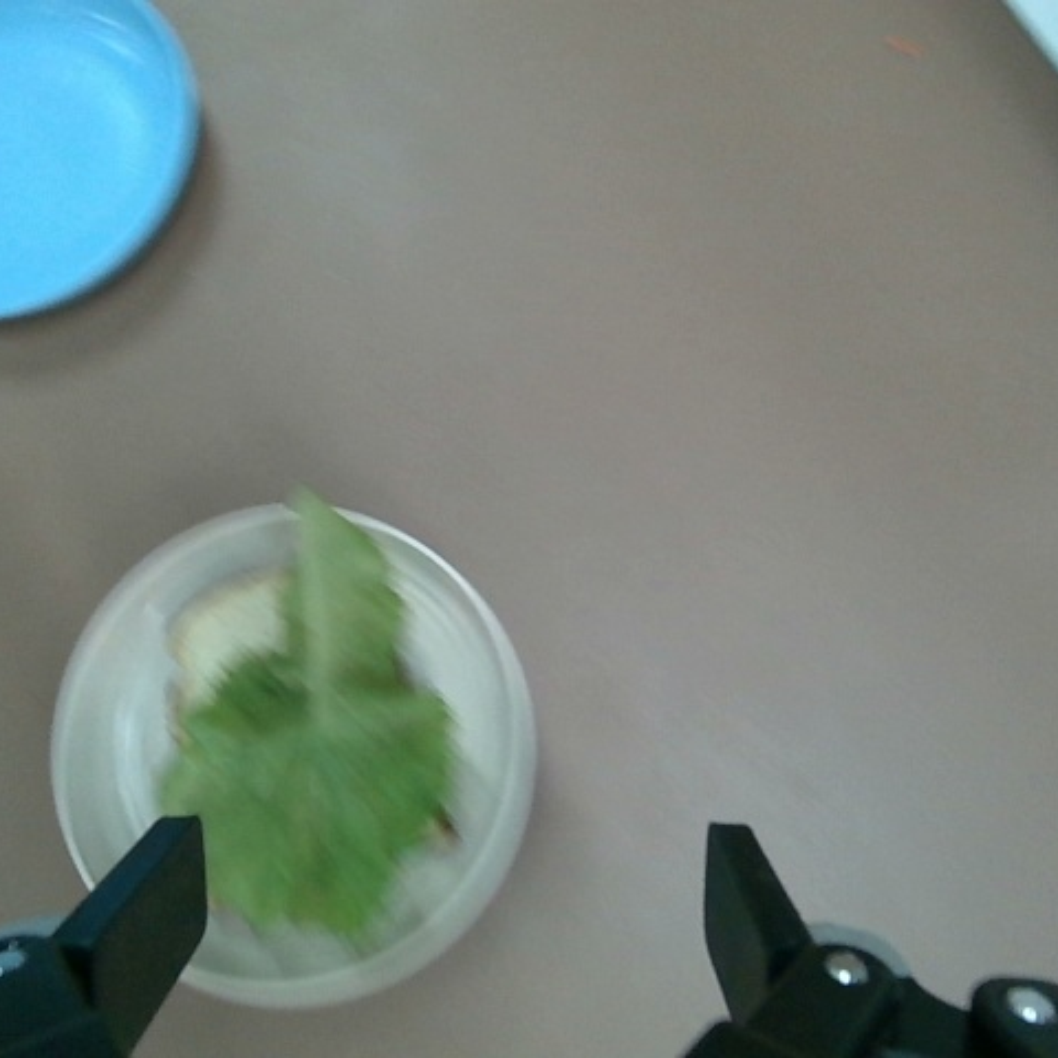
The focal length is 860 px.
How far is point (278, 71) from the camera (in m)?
0.448
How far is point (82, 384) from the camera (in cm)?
41.6
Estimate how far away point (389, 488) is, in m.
0.401
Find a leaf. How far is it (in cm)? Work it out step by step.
Pixel: (316, 761)
Opposite edges: (237, 909), (398, 596)
Span in pixels = sqrt((398 - 237)**2 + (909 - 596)**2) = 352 px
Physical span ~ 13.9 cm
Depth = focal length * physical span / span in pixels = 860 * 13.9 / 352 = 34.0 cm
